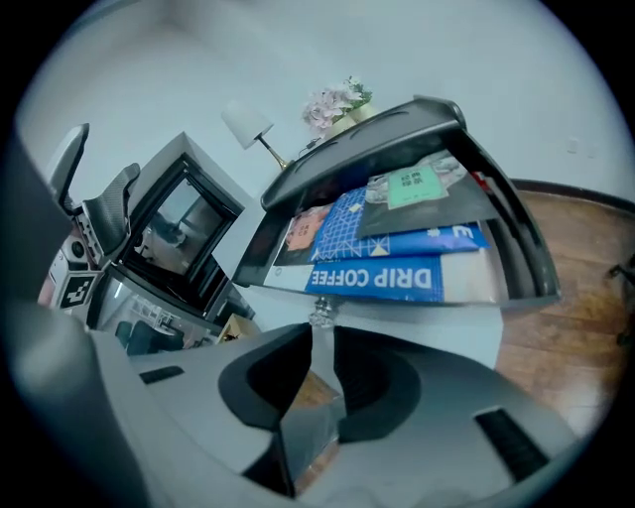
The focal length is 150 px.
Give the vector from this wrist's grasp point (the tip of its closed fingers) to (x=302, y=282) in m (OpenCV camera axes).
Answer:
(-0.009, -0.025, 0.025)

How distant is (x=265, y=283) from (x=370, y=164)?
6.84 inches

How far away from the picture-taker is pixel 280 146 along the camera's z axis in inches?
36.38

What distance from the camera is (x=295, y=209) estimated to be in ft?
0.664

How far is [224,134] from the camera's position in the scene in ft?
2.189

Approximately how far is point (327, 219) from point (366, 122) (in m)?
0.175

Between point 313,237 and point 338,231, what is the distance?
4.4cm

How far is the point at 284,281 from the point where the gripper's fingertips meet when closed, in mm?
59

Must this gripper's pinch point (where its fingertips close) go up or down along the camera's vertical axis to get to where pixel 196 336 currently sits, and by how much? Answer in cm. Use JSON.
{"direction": "down", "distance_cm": 117.5}

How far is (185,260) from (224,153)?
3.907 ft

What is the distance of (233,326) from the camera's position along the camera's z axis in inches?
37.08

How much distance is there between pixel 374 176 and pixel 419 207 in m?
0.066

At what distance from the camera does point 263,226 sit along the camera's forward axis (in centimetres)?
20.2

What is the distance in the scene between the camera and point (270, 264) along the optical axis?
0.195 meters

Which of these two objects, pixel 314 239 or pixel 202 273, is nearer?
pixel 314 239

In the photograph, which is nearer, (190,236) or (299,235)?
(299,235)

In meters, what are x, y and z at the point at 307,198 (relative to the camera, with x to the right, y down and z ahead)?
(-0.016, -0.064, 0.176)

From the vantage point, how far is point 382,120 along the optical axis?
5.86 inches

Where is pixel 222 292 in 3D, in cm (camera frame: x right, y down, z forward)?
(-76.3, 32.1, 103.1)

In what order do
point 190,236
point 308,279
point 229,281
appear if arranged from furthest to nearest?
1. point 190,236
2. point 229,281
3. point 308,279

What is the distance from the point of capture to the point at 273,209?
0.651ft

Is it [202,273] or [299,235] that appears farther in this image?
[202,273]

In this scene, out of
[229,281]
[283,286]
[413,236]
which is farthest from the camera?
[229,281]

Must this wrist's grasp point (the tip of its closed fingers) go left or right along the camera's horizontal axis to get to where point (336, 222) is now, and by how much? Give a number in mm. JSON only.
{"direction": "right", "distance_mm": 22}

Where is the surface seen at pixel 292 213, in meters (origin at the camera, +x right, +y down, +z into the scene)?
(-0.041, -0.056, 0.215)

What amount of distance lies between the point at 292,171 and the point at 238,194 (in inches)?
34.84

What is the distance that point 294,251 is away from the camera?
0.169 meters
